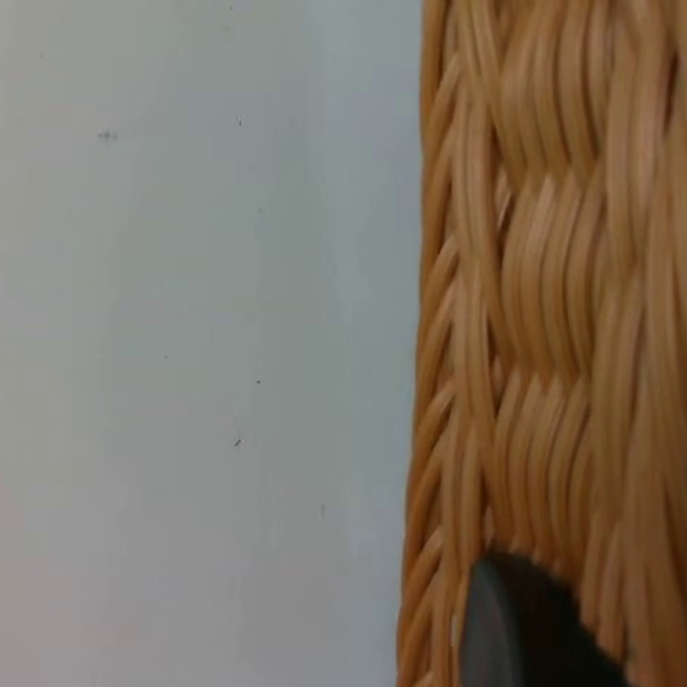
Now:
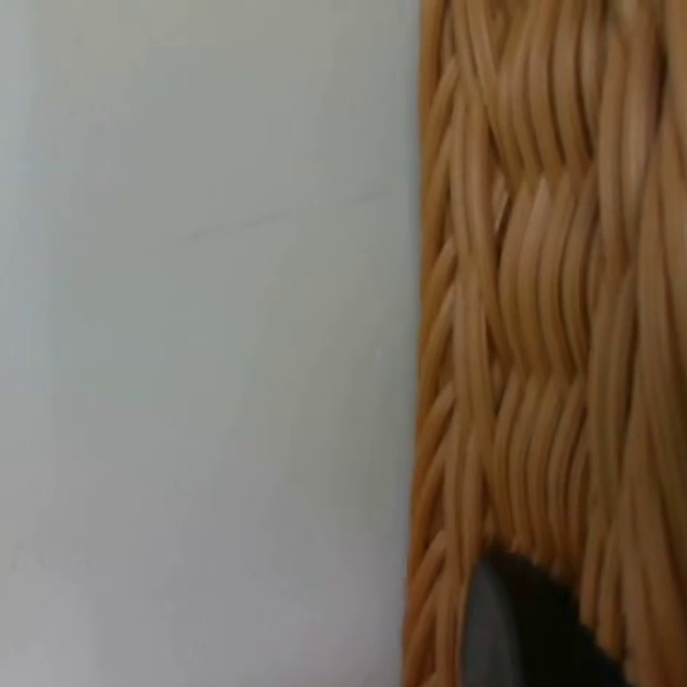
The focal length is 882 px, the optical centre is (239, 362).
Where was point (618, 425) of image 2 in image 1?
moved
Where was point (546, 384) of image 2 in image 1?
moved
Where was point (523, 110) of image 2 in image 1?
moved
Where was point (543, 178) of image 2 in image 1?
moved
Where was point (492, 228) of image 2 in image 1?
moved
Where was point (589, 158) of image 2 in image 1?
moved
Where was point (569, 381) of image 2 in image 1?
moved
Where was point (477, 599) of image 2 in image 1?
on the gripper
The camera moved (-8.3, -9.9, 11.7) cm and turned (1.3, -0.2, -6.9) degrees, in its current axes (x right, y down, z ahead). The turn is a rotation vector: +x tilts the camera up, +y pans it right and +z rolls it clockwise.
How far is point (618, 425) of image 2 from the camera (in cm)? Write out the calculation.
In image 1: it moved, so can't triangulate
Depth ~ 10.3 cm
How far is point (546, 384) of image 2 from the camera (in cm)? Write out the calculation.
In image 1: it moved, so can't triangulate
Depth ~ 12.0 cm
